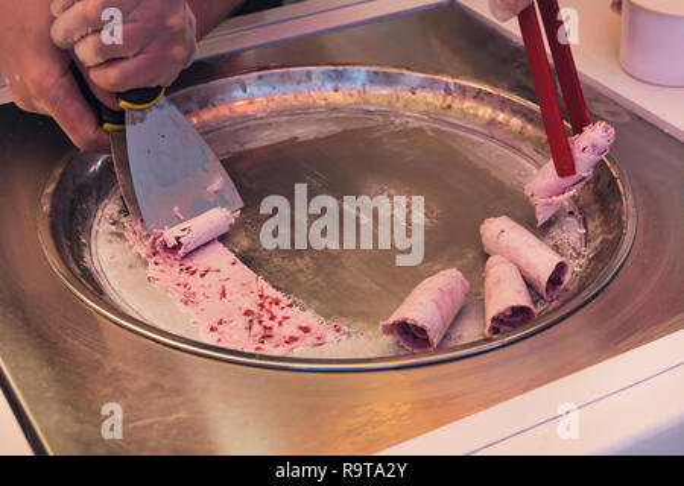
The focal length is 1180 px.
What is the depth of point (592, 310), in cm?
75.1
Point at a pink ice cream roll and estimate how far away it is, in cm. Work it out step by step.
Position in the image: (584, 166)
Opposite edges: (535, 211), (610, 126)
Size in the image = sqrt((610 - 535)**2 + (211 - 126)**2) = 113 px
Physical size ~ 8.2 cm
Depth = focal length * physical size / size in the image = 1180 * 8.2 / 113 = 85.6 cm
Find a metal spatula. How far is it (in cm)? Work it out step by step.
Position in the image: (164, 161)
Opposite edges: (82, 87), (202, 211)
Size in the image = sqrt((202 - 82)**2 + (211 - 87)**2) = 173 px
Physical size ~ 12.9 cm
Depth = focal length * physical size / size in the image = 1180 * 12.9 / 173 = 88.0 cm
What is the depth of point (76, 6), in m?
0.815
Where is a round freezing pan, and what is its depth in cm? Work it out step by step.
Position in the image: (339, 163)
Opposite edges: (38, 222), (631, 195)
Size in the image = sqrt((631 - 38)**2 + (222 - 195)**2) = 594 px
Physical size ~ 46.5 cm
Depth = focal length * physical size / size in the image = 1180 * 46.5 / 594 = 92.4 cm
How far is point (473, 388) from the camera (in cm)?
70.3
